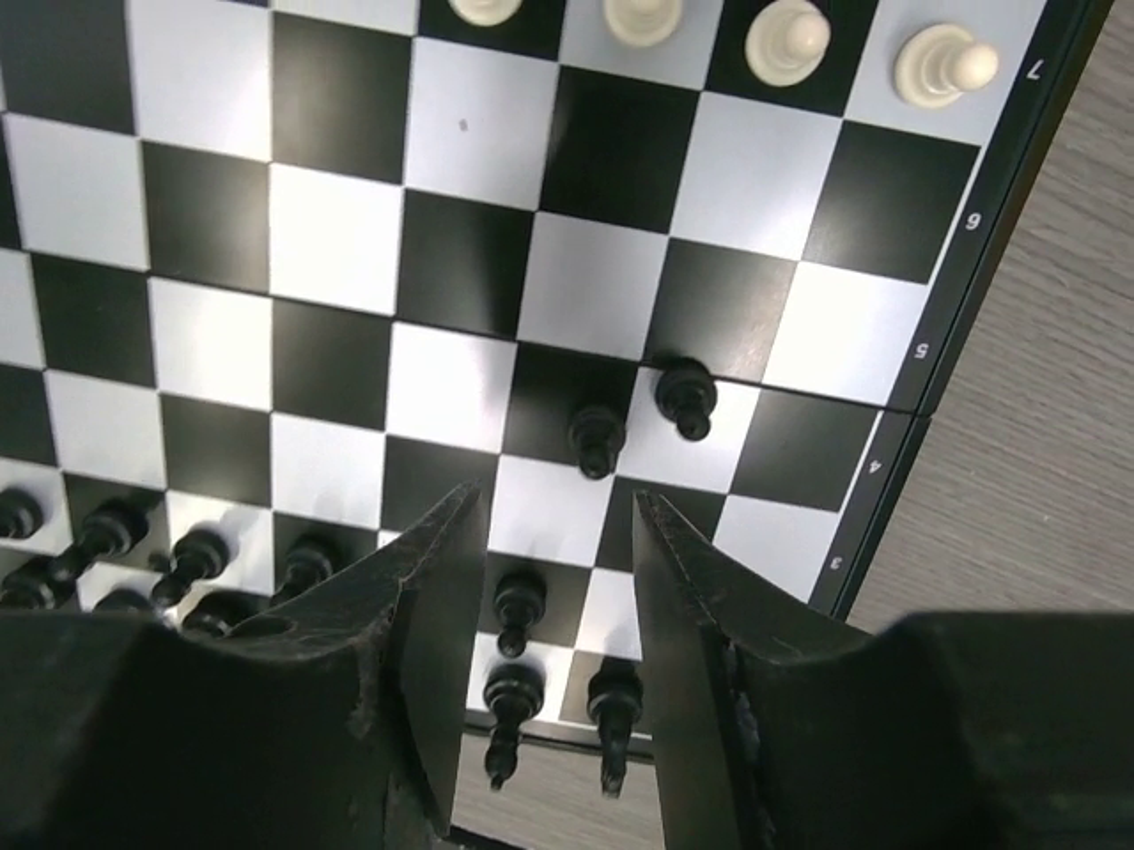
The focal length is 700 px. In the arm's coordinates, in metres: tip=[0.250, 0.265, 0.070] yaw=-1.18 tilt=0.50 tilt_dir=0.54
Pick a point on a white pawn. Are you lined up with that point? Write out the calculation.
White pawn: pixel (943, 62)
Going straight down, the gripper lands at: (568, 450)
Offset right in the image ≈ 0.072 m
Offset up in the image ≈ 0.088 m
Image right, in the arm's axes = (cos(yaw), sin(yaw)) = (cos(-1.18), sin(-1.18)) = (0.381, -0.925)
Image up, in the arm's axes = (-sin(yaw), cos(yaw)) = (0.925, 0.381)
Move = offset right × image right + offset up × image up = 0.072 × (0.381, -0.925) + 0.088 × (0.925, 0.381) = (0.109, -0.033) m
New position = tip + move = (0.250, 0.265) + (0.109, -0.033) = (0.359, 0.232) m
Distance to move = √(0.109² + (-0.033)²) = 0.114 m
Lined up (within 0.02 m)? 0.114 ≥ 0.02, so no
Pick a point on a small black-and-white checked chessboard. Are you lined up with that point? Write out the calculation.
Small black-and-white checked chessboard: pixel (332, 252)
Going straight down, the gripper lands at: (568, 450)
Offset right in the image ≈ -0.058 m
Offset up in the image ≈ 0.048 m
Image right, in the arm's axes = (cos(yaw), sin(yaw)) = (cos(-1.18), sin(-1.18)) = (0.381, -0.925)
Image up, in the arm's axes = (-sin(yaw), cos(yaw)) = (0.925, 0.381)
Move = offset right × image right + offset up × image up = -0.058 × (0.381, -0.925) + 0.048 × (0.925, 0.381) = (0.022, 0.072) m
New position = tip + move = (0.250, 0.265) + (0.022, 0.072) = (0.272, 0.337) m
Distance to move = √(0.022² + 0.072²) = 0.075 m
Lined up (within 0.02 m)? 0.075 ≥ 0.02, so no
